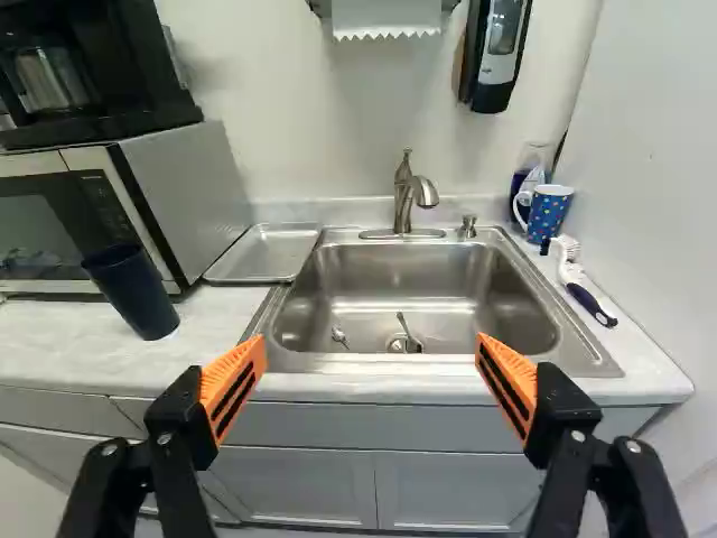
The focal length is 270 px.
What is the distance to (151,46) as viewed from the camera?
49.7 cm

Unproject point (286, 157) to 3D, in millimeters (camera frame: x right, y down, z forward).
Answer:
(-248, -371, 801)

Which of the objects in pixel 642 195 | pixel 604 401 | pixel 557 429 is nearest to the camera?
pixel 557 429

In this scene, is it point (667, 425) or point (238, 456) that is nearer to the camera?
point (667, 425)

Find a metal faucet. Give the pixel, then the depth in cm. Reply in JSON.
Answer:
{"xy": [406, 198], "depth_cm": 70.1}

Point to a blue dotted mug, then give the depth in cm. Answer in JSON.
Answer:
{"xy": [548, 210], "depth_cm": 65.9}

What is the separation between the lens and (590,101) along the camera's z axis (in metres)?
0.59

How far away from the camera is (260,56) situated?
0.67m

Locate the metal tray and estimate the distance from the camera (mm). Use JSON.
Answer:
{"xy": [266, 252], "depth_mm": 751}

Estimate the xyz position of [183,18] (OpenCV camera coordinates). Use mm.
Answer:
(-451, -639, 622)

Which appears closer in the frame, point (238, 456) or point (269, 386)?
point (269, 386)

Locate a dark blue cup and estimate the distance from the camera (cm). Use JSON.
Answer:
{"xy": [132, 295], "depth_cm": 43.4}

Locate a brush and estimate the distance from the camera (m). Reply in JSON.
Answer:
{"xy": [583, 290], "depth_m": 0.518}

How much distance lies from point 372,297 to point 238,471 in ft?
1.80

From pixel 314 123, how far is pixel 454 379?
29.12 inches

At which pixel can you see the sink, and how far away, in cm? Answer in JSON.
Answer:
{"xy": [392, 295], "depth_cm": 84.6}

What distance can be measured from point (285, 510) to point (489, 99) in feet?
4.09

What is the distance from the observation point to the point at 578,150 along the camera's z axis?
632mm

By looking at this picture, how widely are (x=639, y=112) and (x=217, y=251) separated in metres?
0.92

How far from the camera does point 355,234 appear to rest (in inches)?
32.67

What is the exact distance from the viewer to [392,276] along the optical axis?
0.82 m

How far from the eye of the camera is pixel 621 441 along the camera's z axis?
103 mm

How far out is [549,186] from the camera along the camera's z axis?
688mm
